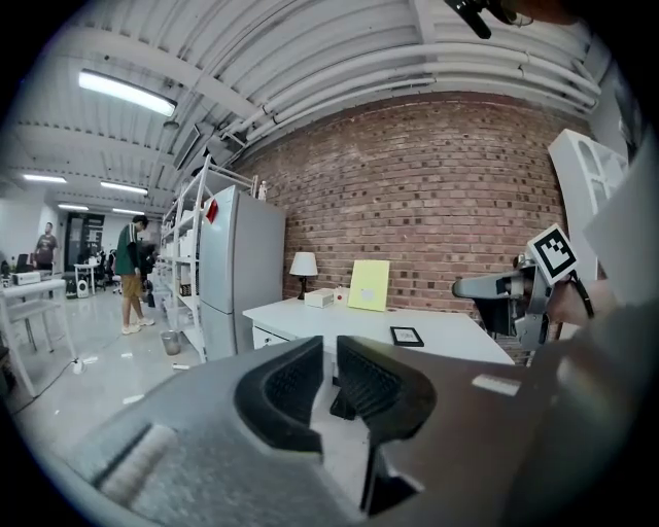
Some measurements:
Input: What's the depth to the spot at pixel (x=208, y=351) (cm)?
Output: 106.3 cm
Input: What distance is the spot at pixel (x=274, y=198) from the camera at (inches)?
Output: 59.2 in
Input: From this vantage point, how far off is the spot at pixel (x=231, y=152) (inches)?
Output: 66.4 in
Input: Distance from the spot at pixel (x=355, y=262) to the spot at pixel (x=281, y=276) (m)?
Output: 0.655 m
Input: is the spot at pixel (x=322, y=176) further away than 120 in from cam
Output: nope
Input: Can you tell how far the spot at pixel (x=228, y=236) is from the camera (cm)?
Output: 85.9 cm
